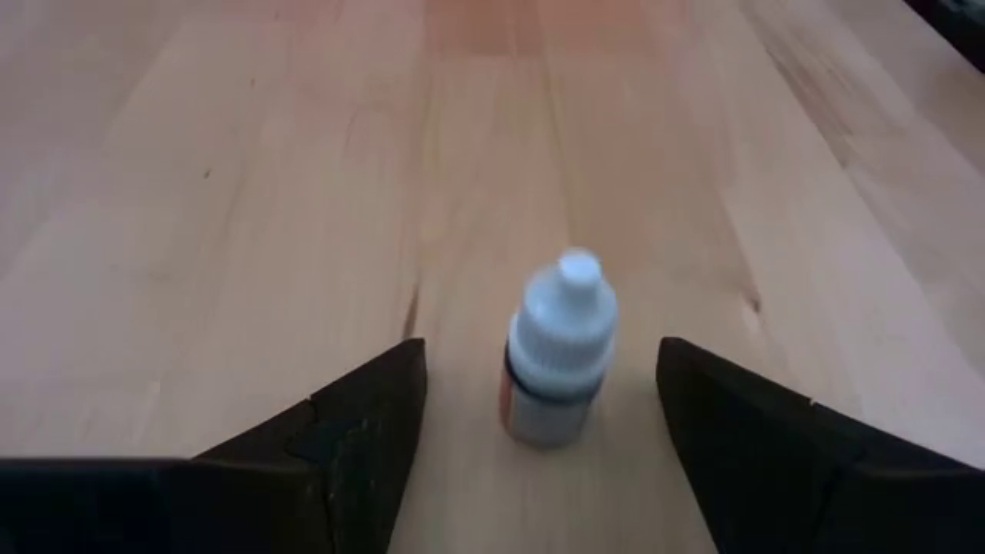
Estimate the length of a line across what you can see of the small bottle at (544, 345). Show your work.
Real span ≈ 1.7 cm
Edge pixels: (509, 340), (611, 355)
Span in pixels = √((611 − 509)² + (355 − 340)²) = 103 px
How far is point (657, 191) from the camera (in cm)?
15.2
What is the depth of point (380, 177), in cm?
14.7
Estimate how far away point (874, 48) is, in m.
0.22
